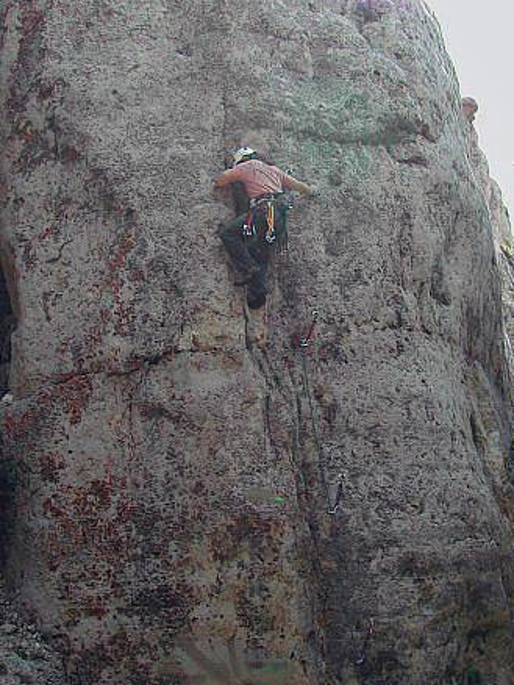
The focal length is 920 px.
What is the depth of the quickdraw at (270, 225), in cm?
864.1
